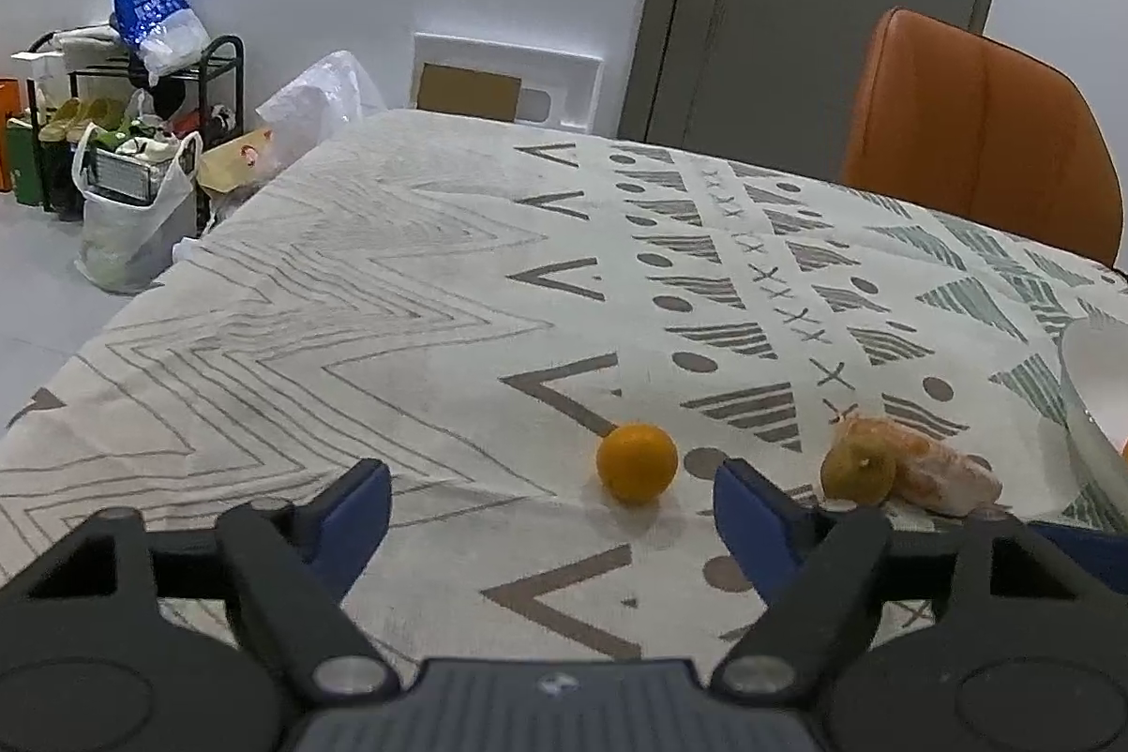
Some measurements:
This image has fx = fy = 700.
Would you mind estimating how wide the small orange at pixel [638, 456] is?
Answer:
0.026 metres
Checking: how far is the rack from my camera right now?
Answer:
1.574 metres
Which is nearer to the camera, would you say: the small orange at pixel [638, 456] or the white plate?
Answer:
the small orange
